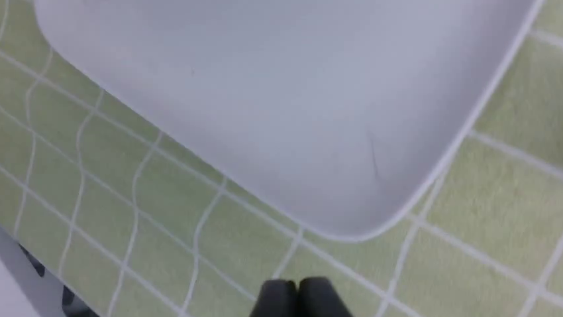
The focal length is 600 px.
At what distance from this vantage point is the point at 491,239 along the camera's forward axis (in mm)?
251

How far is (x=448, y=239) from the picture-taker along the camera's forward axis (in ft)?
0.855

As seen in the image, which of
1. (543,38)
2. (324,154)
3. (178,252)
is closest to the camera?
(543,38)

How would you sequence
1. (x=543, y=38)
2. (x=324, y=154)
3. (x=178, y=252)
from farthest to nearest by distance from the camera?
(x=178, y=252) > (x=324, y=154) > (x=543, y=38)

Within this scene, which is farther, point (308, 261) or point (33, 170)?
point (33, 170)

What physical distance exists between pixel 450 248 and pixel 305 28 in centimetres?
11.8

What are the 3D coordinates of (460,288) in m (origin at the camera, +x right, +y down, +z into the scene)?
(0.077, 0.056, 0.261)

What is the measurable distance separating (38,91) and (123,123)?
8.4cm

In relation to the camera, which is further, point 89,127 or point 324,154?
point 89,127

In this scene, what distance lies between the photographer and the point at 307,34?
0.280 meters

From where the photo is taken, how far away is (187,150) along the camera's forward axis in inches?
13.22

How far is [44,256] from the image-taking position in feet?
1.390

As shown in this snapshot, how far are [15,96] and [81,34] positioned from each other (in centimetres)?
9.6

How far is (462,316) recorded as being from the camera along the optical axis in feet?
0.861

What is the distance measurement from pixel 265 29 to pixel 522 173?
0.440 feet

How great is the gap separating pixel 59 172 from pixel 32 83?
0.063 m

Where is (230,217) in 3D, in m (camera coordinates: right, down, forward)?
(-0.028, 0.032, 0.325)

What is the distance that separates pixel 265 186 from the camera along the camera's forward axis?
11.56 inches

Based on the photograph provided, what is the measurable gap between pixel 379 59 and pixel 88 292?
25.9 centimetres

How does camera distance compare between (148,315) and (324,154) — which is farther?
(148,315)

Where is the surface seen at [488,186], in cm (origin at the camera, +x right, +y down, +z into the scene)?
(8.4, 1.1, 24.7)

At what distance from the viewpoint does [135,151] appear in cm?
35.7

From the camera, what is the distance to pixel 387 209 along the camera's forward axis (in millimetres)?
250
